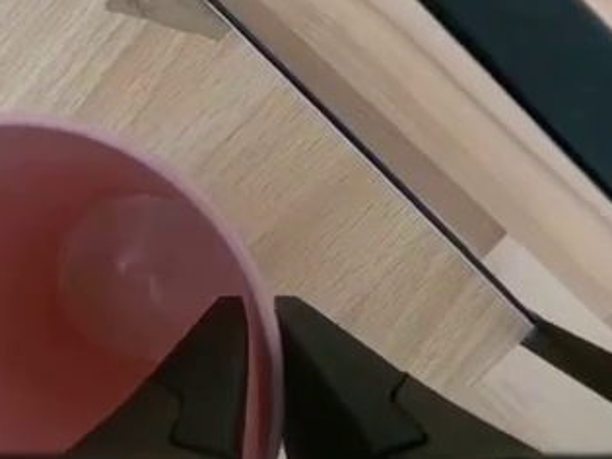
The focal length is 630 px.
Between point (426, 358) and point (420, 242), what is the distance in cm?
3.7

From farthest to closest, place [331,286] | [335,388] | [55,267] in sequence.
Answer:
1. [331,286]
2. [55,267]
3. [335,388]

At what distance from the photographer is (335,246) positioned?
0.667 feet

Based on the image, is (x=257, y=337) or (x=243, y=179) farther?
(x=243, y=179)

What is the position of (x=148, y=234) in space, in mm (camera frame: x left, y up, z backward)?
(49, -2, -191)

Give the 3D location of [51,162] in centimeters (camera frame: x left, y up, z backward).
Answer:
(5.3, 1.4, -12.6)

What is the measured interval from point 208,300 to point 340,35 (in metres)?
0.115

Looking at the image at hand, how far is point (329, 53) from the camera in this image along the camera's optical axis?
24.3 centimetres

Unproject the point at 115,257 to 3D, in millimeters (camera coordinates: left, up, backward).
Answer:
(59, -9, -191)

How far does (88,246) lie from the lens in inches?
7.43

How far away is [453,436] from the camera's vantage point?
0.215 ft

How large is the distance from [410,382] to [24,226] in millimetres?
113

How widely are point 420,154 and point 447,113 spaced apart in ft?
0.060

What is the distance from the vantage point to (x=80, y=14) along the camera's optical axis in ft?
0.622

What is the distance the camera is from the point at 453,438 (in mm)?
65

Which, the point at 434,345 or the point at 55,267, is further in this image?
the point at 434,345

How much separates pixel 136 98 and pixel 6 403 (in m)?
0.100

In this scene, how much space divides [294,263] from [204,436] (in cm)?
14.1

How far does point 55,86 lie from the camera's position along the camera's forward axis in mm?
190

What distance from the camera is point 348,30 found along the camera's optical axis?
24.3 cm

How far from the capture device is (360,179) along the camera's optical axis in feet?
0.664

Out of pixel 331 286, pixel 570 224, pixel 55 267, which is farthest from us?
pixel 570 224
